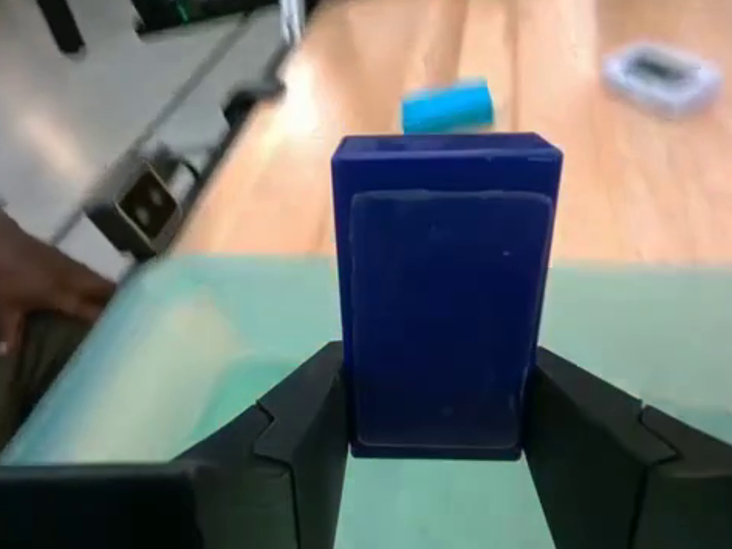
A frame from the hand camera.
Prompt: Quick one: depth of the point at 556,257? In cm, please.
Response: 24.6 cm

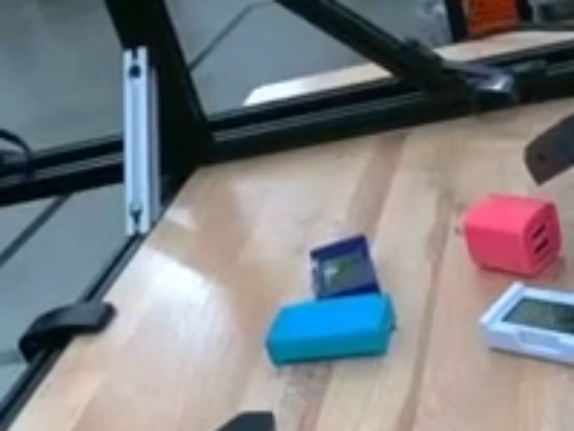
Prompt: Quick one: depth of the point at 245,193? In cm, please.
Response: 70.1 cm

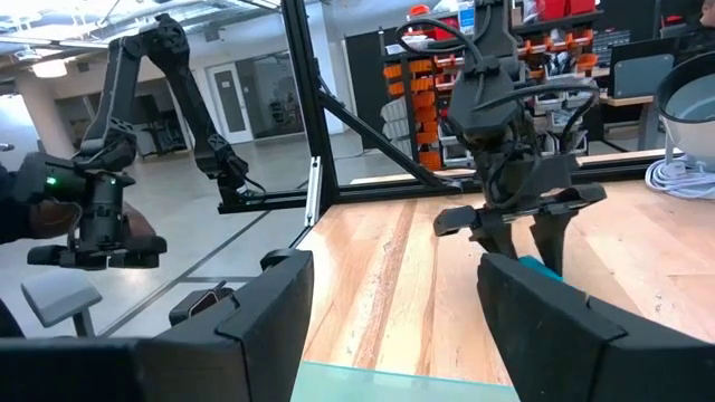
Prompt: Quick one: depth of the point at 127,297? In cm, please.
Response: 231.1 cm

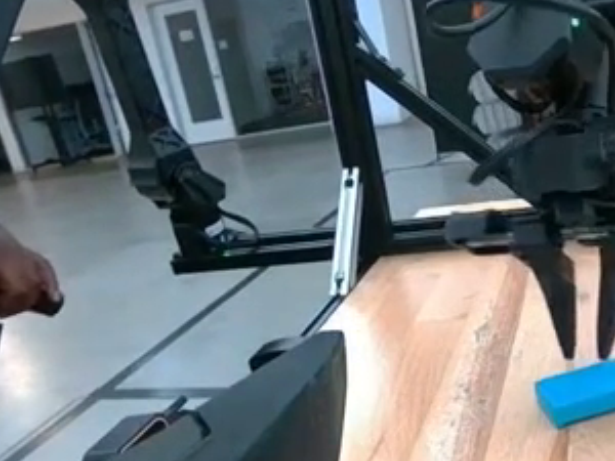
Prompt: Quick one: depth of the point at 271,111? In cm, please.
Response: 529.8 cm

